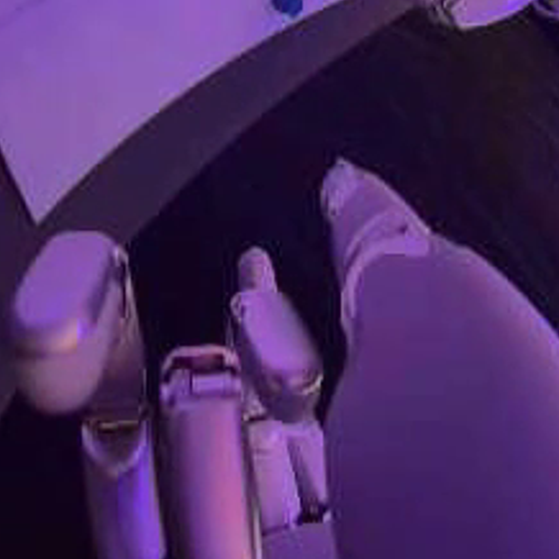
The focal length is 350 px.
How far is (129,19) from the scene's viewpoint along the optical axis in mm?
168

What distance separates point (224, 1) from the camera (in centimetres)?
22.5

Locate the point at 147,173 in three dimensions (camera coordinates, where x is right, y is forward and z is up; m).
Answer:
(-0.117, 0.294, 0.075)

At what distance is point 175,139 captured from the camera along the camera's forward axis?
0.302 m

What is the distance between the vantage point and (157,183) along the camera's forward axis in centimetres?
31.8

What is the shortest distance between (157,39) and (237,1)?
7.4cm

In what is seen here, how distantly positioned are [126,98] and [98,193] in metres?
0.069

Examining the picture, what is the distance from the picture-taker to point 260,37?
30.0 centimetres

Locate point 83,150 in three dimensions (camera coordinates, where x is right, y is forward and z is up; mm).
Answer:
(-127, 202, 66)

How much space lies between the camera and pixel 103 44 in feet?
0.540

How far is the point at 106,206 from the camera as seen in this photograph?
0.269 metres

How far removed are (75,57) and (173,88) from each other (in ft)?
0.324

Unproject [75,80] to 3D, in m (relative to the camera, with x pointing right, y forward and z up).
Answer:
(-0.112, 0.163, 0.085)

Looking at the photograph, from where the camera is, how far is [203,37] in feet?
0.773

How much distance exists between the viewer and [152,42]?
196 millimetres
